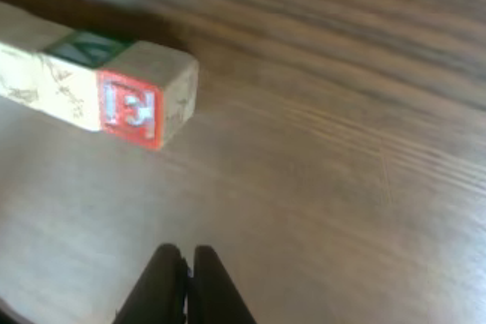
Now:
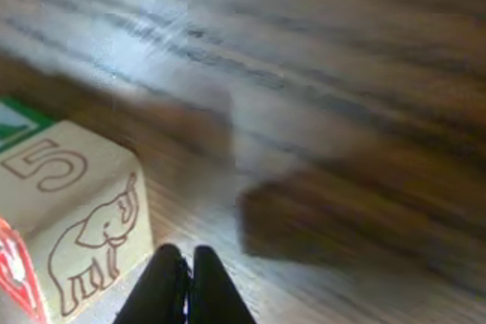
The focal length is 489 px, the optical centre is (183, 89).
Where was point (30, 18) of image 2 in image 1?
out of view
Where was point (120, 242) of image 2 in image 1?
[185, 104]
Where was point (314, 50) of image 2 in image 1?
[311, 0]
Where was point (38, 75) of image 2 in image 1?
[123, 14]
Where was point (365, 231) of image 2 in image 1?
[324, 77]
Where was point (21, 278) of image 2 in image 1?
[147, 118]
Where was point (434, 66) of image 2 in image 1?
[358, 6]
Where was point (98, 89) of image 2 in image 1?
[175, 21]
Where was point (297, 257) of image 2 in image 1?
[288, 97]
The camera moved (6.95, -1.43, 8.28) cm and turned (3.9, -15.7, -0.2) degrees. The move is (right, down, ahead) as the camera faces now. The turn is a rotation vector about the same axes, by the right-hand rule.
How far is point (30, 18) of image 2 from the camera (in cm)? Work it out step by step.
Same point in image 1: out of view, so can't triangulate
Depth: about 11.7 cm
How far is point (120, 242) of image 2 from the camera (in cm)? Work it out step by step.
Same point in image 1: (185, 104)
Lens distortion: small
Without the rotation = (185, 104) rotated by (-3.9, 15.7, 0.2) degrees = (323, 139)
Disparity in x = 323 - 120 = 203 px
Pixels from centre = 323 - 183 = 140 px
Depth = (focal length * move right - pixels from centre * move ahead) / disparity = (489 * 6.95 - 140 * 8.28) / 203 = (3398.55 - 1159.2) / 203 = 2239.35 / 203 = 11.0 cm
